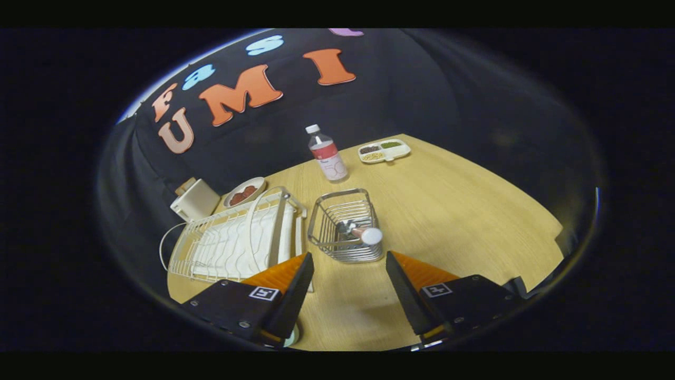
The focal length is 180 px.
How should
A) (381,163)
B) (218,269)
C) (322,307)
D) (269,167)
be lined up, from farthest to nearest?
(269,167) → (381,163) → (218,269) → (322,307)

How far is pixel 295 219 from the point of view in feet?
1.28

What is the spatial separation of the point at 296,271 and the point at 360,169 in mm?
397

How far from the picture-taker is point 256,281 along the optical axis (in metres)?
0.10

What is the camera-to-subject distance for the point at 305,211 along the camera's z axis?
39.8 centimetres

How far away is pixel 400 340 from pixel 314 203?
1.147 feet

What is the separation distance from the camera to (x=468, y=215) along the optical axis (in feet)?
0.77

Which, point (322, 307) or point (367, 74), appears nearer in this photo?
point (322, 307)

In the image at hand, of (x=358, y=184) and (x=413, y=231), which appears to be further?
(x=358, y=184)

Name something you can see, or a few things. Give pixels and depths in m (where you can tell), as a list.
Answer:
- small bowl [245,192]: 0.598 m
- white wire dish rack [237,240]
- wooden table [448,211]: 0.262 m
- wire basket [343,224]
- clear bottle [328,155]
- spoon [364,233]

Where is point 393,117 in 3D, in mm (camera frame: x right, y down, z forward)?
(253, -403, 605)

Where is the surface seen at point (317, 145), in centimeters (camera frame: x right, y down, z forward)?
(-3.4, -17.3, 41.5)

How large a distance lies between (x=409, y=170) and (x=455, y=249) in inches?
9.56

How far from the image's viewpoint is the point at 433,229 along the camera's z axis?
9.95 inches

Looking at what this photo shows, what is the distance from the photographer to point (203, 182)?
59.0cm

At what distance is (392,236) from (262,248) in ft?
0.84

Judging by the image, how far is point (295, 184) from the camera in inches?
21.22

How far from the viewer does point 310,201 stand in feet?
1.44
